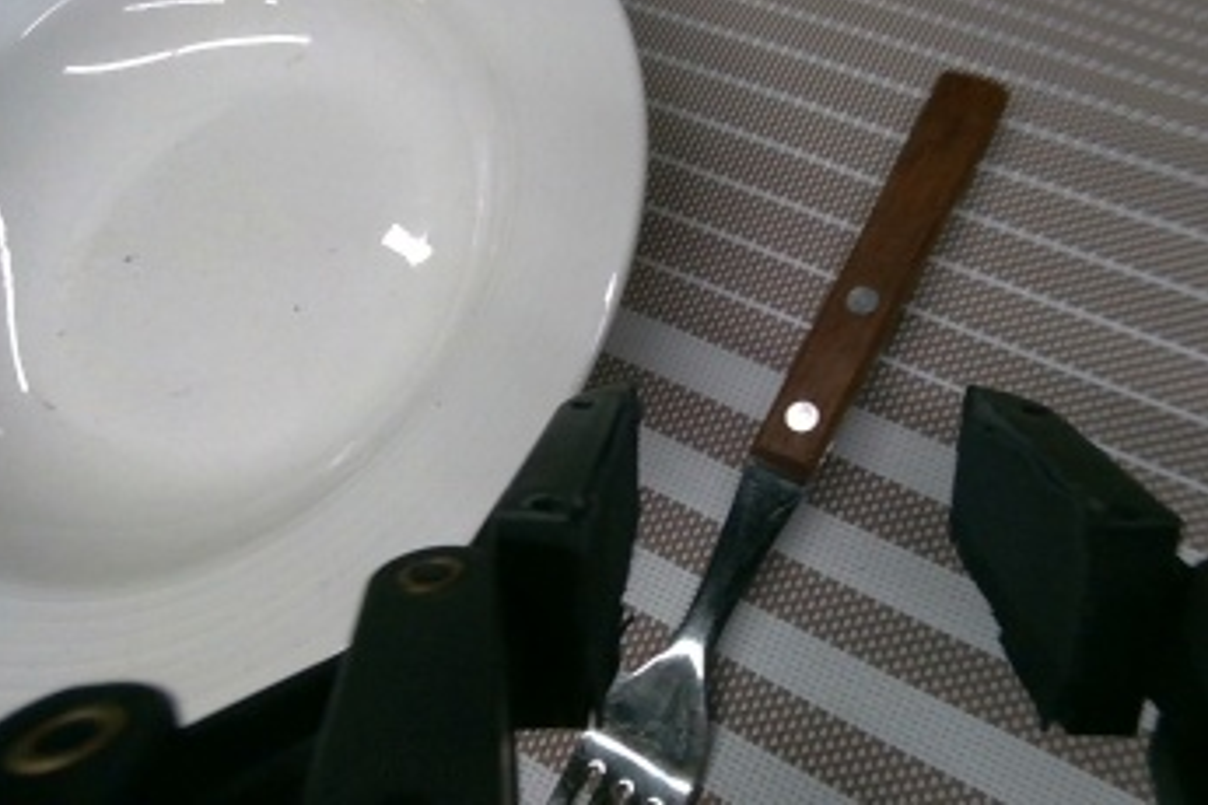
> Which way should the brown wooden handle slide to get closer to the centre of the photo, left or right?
left
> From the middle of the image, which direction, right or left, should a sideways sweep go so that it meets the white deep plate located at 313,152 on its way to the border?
left
